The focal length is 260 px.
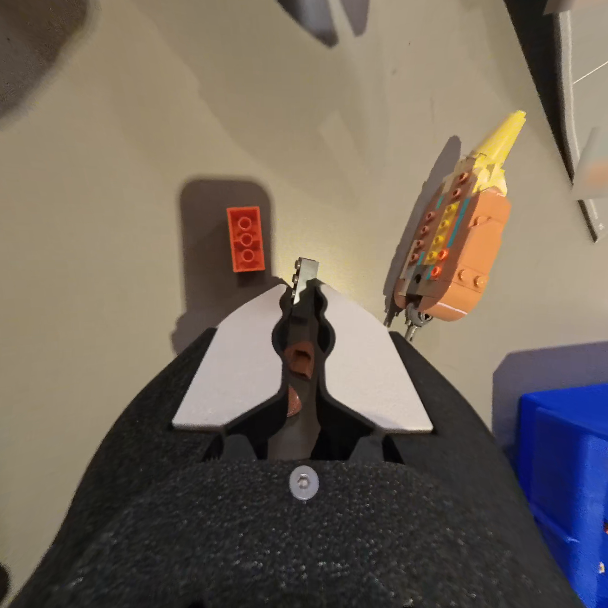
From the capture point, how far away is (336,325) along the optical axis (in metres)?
0.10

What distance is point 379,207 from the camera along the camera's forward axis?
0.487ft

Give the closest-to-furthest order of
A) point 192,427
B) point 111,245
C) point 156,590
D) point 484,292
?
point 156,590 → point 192,427 → point 111,245 → point 484,292

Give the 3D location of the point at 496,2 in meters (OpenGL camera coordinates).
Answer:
(0.107, 0.169, -0.142)

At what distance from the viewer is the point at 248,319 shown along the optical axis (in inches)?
3.94

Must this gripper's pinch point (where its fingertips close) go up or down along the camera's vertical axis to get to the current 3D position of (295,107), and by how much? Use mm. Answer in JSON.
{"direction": "up", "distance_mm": 97}

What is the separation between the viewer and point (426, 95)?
0.14 meters

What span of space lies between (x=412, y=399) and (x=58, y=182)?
0.18 metres

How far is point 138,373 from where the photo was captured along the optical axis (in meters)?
0.14

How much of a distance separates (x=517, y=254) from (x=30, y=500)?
0.32 meters

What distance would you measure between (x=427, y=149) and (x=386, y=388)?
14.4 cm

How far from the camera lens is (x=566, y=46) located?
0.13m

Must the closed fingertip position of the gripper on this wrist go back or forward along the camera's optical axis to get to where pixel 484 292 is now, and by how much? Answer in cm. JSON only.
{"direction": "forward", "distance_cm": 1.9}

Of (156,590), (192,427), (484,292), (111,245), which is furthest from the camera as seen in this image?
(484,292)

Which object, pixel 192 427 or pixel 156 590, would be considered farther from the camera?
pixel 192 427

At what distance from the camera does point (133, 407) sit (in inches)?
2.64

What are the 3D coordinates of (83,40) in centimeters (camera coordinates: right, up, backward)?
(-10.4, 12.4, -12.0)

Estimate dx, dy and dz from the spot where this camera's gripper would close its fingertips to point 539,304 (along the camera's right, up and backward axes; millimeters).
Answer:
(157, -8, -25)

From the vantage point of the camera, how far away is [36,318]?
0.13 metres

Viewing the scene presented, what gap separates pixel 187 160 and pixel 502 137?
15.1 centimetres

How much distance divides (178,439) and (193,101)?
154 millimetres

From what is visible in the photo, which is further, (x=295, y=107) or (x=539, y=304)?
(x=539, y=304)

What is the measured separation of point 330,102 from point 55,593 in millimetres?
190

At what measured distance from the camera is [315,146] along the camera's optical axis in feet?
0.46

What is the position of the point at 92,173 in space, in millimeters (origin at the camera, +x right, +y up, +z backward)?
(-106, 65, -127)

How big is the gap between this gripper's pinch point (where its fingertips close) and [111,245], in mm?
102

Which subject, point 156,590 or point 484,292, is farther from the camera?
point 484,292
